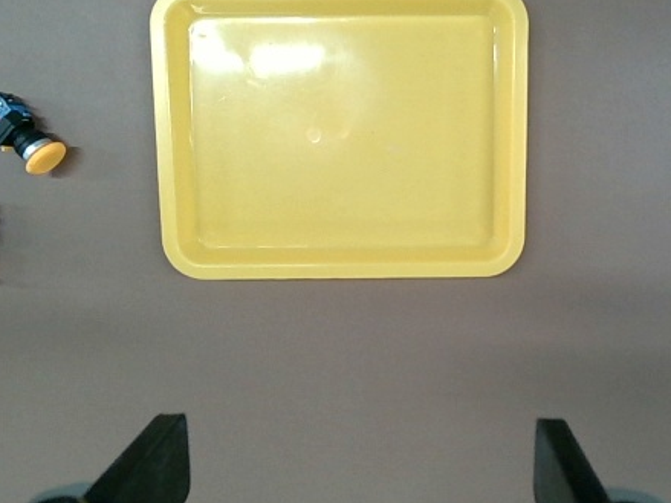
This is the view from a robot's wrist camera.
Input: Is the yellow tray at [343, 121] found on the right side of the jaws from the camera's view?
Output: no
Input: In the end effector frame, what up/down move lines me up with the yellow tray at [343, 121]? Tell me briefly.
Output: Just 10.2 cm up.
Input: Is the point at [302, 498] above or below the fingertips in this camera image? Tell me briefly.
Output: In the camera image, the point at [302, 498] is below the fingertips.
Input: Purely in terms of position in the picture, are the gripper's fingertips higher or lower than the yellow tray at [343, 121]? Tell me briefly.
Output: The gripper's fingertips are lower in the picture.
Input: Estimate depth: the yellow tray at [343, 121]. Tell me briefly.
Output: 55.8 cm or so.
